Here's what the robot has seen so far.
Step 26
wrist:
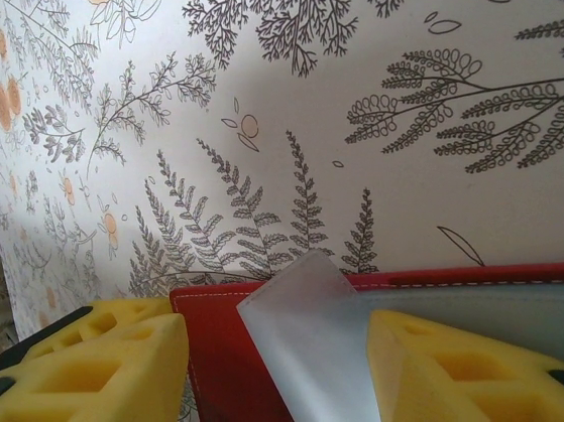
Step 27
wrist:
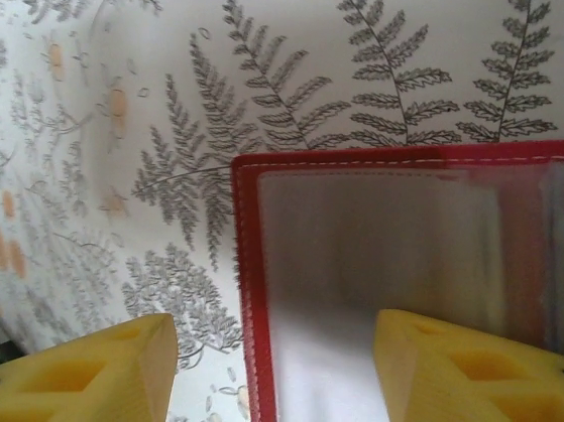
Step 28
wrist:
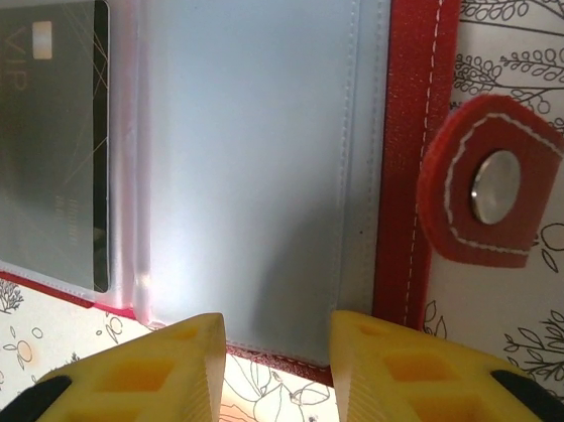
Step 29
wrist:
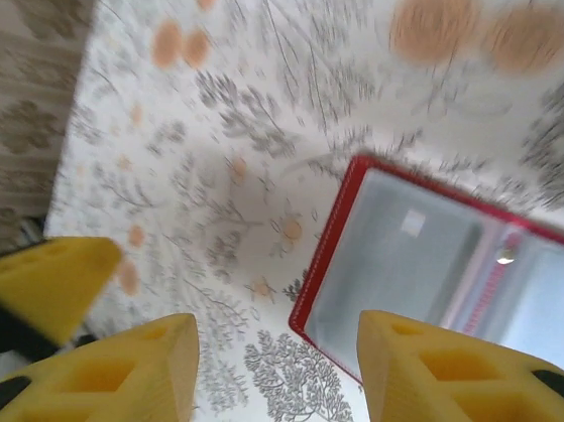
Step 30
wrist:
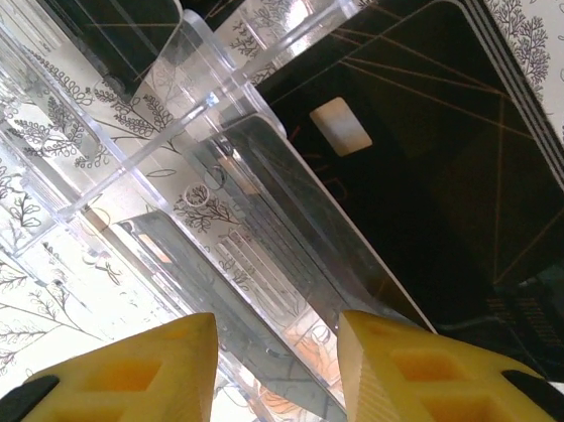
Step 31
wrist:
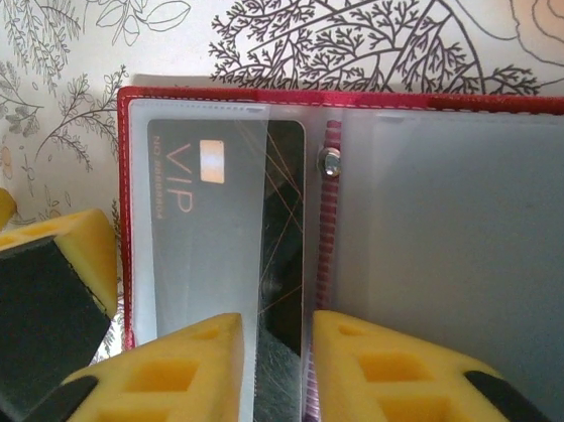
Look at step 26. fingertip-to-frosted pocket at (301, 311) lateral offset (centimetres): right: 0.7
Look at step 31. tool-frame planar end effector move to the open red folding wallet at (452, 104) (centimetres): right: 3.4 and up: 5.3
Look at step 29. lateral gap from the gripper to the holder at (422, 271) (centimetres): right: 6.7
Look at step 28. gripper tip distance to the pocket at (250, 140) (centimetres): 4.6
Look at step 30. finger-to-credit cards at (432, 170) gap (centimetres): 5.2
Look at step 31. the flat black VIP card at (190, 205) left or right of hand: left
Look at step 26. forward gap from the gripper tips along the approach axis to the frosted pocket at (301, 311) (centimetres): 1.8
